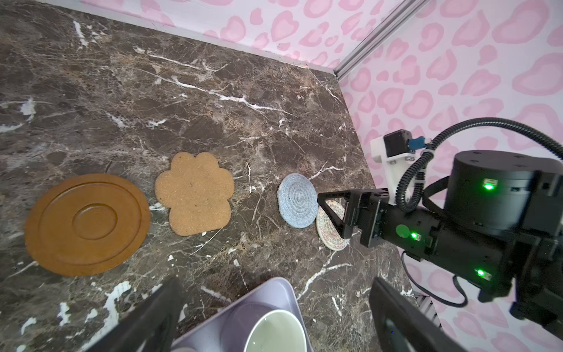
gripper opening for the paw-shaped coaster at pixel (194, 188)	4.5 inches
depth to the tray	12.9 inches
